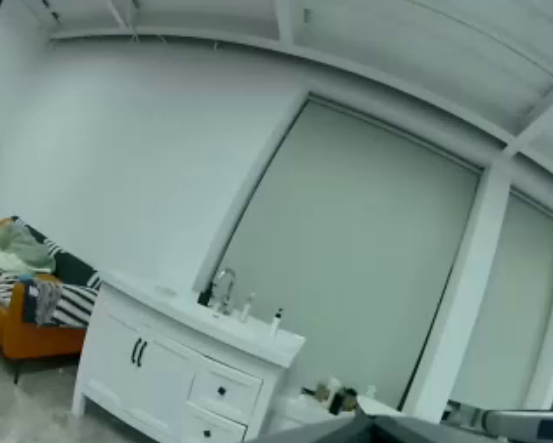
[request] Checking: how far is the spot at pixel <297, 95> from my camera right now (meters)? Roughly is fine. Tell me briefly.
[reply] Roughly 2.1m.
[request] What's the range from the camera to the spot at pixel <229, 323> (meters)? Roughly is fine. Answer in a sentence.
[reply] The spot at pixel <229, 323> sits about 1.4m away.
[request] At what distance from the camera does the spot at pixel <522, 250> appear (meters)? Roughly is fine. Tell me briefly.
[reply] 1.5m or so.
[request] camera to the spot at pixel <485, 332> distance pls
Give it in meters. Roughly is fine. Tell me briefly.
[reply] Somewhere near 1.3m.
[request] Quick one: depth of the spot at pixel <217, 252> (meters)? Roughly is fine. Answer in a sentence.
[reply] I'd say 1.9m.
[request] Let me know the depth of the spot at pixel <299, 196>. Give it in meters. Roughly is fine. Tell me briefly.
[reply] Looks like 1.9m.
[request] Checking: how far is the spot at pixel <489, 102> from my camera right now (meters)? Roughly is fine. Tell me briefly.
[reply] Maybe 1.5m.
